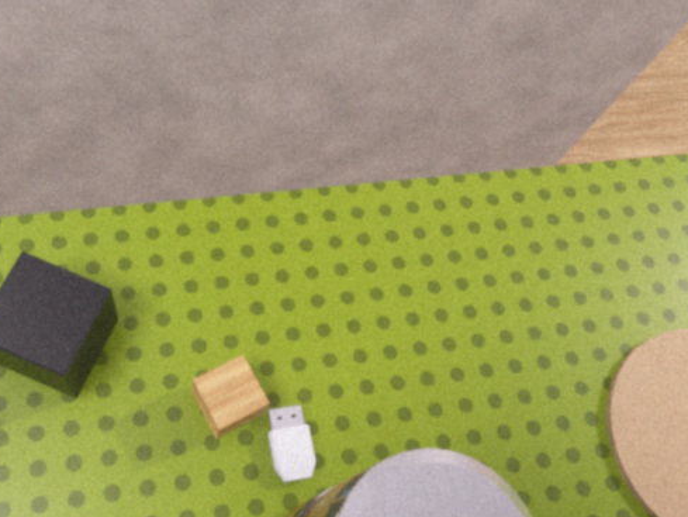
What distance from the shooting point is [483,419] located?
0.33 meters

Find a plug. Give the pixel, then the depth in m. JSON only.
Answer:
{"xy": [290, 444], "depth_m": 0.297}

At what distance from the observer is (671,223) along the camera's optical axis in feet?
1.30

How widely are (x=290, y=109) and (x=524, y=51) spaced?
286 millimetres

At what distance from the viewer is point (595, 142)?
159.4cm

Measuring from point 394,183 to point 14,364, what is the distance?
0.662ft

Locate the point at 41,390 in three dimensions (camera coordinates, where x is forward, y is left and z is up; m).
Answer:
(0.290, 0.129, -0.057)

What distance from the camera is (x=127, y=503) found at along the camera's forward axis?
0.28m

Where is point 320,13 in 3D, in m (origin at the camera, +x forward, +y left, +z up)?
(0.741, 0.026, 0.251)

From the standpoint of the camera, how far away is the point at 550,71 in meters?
0.94

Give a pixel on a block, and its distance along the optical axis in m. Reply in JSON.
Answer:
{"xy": [230, 396], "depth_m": 0.284}

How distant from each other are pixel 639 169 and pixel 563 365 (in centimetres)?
12.6

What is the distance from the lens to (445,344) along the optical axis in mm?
339

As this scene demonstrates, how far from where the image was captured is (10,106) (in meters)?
0.76

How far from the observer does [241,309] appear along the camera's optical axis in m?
0.32
